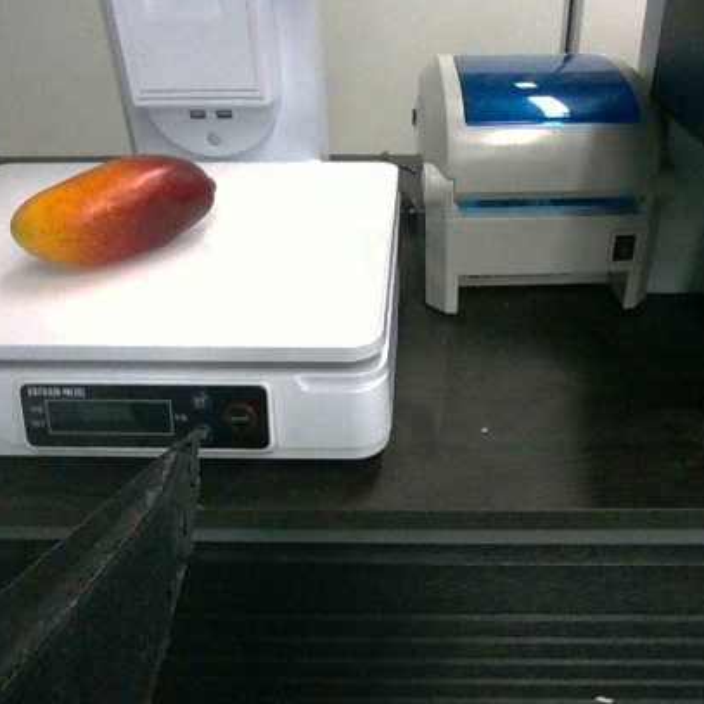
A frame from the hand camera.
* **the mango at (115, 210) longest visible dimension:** 4.5 inches
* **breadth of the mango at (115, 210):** 2.3 inches
